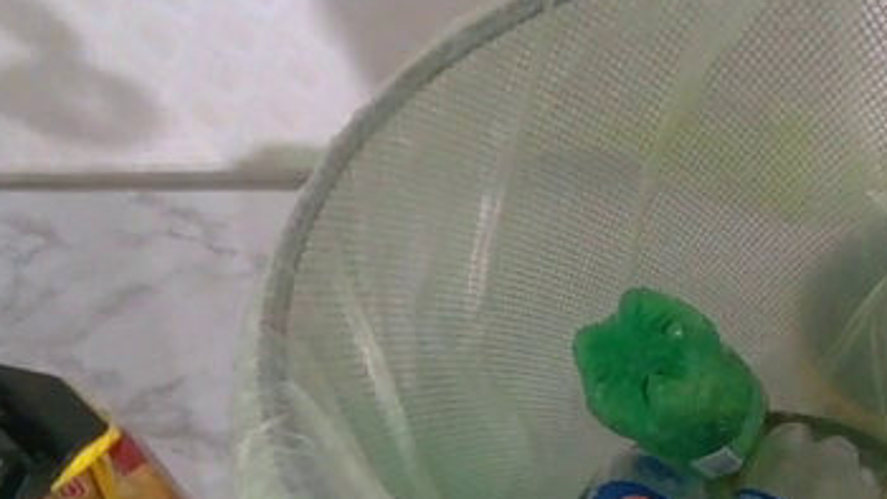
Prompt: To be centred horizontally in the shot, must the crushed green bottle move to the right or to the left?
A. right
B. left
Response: B. left

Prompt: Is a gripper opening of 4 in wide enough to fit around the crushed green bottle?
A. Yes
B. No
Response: A. Yes

